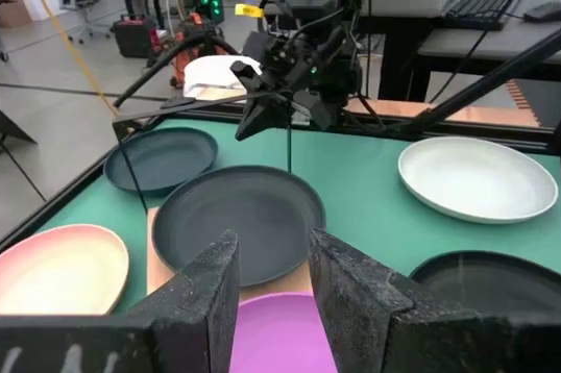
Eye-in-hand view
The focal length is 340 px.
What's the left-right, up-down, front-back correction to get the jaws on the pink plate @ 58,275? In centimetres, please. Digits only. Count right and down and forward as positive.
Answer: -24.6, +19.0, +26.3
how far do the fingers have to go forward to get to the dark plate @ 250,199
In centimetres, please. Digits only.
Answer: 30.2
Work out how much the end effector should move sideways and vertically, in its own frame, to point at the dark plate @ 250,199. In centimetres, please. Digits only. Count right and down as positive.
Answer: -0.5, +10.1
